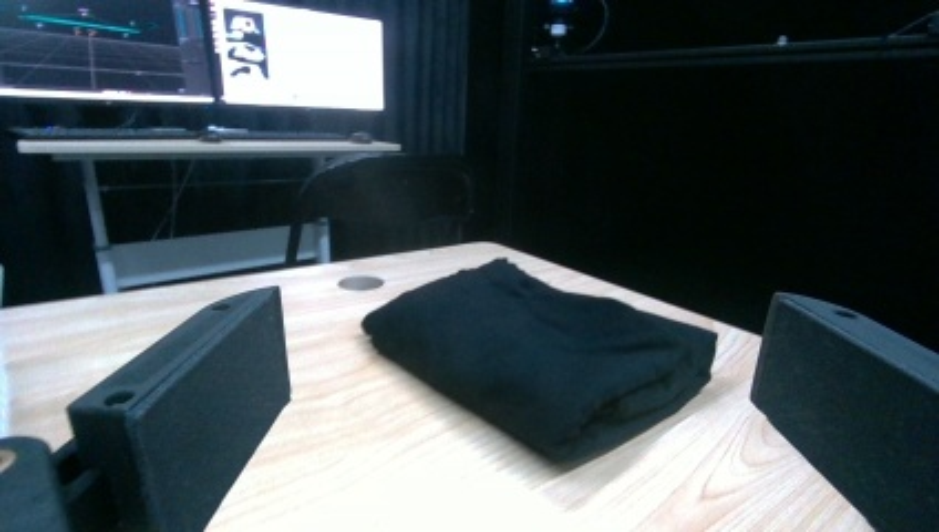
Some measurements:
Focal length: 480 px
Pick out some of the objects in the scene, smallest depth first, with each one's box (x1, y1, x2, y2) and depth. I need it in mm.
- white desk: [0, 244, 870, 532], 269 mm
- folded black cloth: [363, 259, 715, 463], 272 mm
- black chair: [286, 155, 474, 266], 970 mm
- black keyboard: [9, 126, 350, 140], 1204 mm
- computer monitor: [0, 0, 215, 104], 1335 mm
- white desk: [18, 140, 401, 293], 1631 mm
- black curtain: [0, 0, 470, 306], 1638 mm
- computer monitor: [208, 0, 385, 111], 1679 mm

